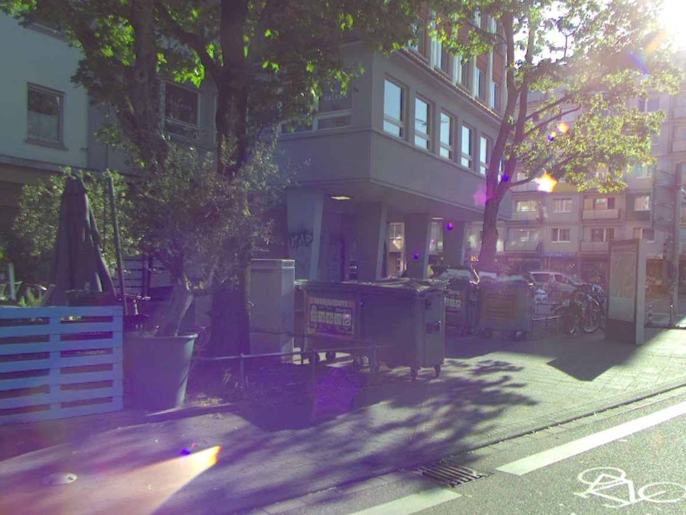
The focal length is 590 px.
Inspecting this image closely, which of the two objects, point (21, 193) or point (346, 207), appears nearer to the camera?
point (21, 193)

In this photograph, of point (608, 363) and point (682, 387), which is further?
point (608, 363)

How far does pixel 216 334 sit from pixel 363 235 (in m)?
15.5

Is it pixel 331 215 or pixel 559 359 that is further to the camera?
pixel 331 215

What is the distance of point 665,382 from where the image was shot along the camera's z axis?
8373 millimetres

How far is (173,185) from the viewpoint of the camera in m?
6.30

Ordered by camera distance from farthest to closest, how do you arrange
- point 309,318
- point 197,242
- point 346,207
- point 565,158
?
point 346,207 → point 565,158 → point 309,318 → point 197,242

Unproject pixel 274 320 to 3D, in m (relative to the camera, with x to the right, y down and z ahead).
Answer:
(-1.05, 0.95, 9.29)

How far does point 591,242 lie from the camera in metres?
54.2

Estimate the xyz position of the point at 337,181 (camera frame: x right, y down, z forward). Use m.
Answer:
(-0.13, -2.25, 18.41)

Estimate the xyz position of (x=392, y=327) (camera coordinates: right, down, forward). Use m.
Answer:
(0.71, 0.96, 8.30)

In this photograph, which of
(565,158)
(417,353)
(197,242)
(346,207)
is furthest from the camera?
(346,207)

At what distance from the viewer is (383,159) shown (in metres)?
18.1

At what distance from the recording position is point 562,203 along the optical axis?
55.8 meters

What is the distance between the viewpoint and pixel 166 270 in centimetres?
618

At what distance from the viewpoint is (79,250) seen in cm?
741

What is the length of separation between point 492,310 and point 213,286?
8556 mm

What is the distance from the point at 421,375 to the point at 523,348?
12.6 ft

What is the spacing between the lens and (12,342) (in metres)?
5.38

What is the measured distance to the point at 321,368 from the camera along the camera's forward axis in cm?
859

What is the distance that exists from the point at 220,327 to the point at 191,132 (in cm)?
297

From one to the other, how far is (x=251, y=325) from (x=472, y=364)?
144 inches

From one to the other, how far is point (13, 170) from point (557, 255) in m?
51.1
